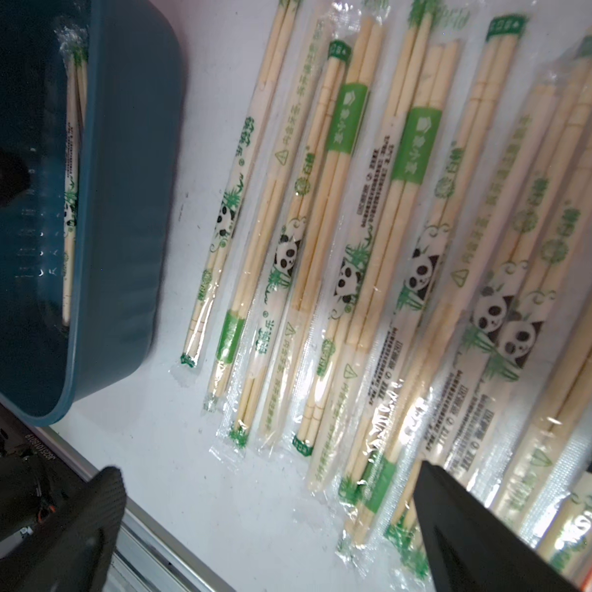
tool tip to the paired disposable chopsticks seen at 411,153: 5in
